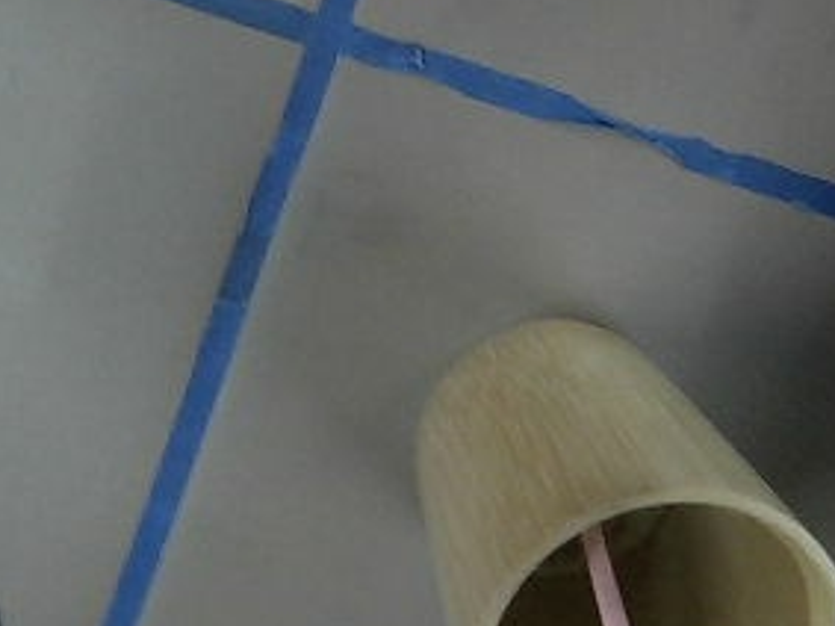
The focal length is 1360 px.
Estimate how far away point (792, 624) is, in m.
0.30
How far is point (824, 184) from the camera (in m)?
0.40
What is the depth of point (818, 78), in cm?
39.2
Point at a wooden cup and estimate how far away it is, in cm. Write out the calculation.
Location: (553, 435)
Endpoints: (450, 619), (813, 538)
Size in pixels = √((813 - 450)² + (619 - 538)²) = 372 px
Actual size ≈ 7.9 cm
Distance from the camera = focal length × actual size / size in pixels = 1360 × 7.9 / 372 = 28.9 cm
